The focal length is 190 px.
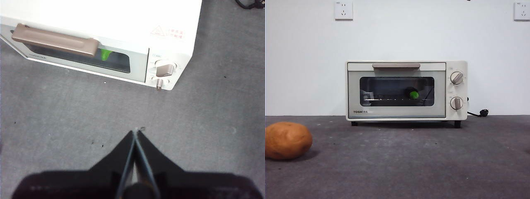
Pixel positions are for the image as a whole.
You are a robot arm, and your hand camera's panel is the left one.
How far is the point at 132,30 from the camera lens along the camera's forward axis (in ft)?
0.896

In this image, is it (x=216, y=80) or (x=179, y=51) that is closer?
(x=179, y=51)

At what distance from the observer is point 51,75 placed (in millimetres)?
470

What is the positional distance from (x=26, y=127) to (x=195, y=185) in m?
0.473

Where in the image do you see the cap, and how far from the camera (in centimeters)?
(106, 54), 35.6 centimeters

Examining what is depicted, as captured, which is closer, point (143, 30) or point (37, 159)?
point (143, 30)

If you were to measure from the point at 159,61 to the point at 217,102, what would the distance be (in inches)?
9.14

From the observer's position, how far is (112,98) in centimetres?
45.6

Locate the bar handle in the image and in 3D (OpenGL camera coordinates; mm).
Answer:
[55, 40], at (-122, 89, -286)

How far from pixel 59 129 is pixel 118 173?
1.333 feet

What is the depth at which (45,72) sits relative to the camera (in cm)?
47.2

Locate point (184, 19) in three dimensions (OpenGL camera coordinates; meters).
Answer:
(0.072, 0.117, -0.276)

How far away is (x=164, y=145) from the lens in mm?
431

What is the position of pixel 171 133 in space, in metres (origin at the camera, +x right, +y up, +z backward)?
(0.084, -0.081, -0.438)

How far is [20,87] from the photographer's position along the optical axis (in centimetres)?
46.2

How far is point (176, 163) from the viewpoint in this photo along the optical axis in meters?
0.422

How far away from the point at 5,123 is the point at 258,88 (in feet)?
2.026

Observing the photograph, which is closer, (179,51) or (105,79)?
(179,51)

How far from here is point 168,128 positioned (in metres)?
0.441
